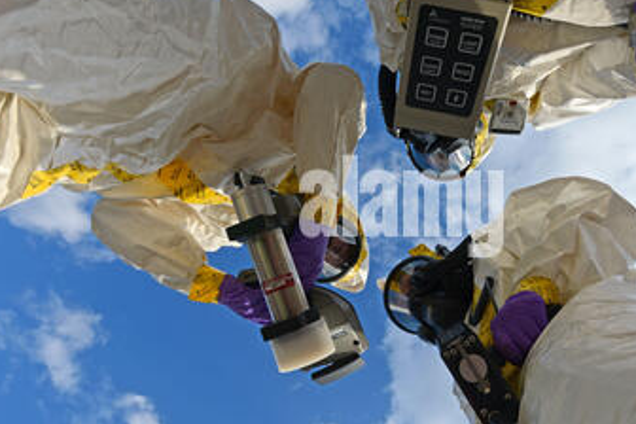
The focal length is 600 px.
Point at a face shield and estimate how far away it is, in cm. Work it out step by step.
Pixel: (430, 294)
Opposite edges: (392, 322), (470, 260)
Apparent span = √((470 - 392)² + (322 - 260)²) = 100 px
Real span ≈ 19.9 cm
Depth = focal length · real span / apparent span = 600 · 19.9 / 100 = 119.4 cm
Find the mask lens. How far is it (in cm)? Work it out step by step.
Pixel: (404, 294)
Opposite edges: (400, 326), (407, 260)
Apparent span = √((407 - 400)² + (326 - 260)²) = 66 px
Real span ≈ 14.0 cm
Depth = focal length · real span / apparent span = 600 · 14.0 / 66 = 127.3 cm
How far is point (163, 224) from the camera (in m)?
1.209
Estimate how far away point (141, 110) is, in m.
0.971
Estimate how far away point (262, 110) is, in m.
1.105
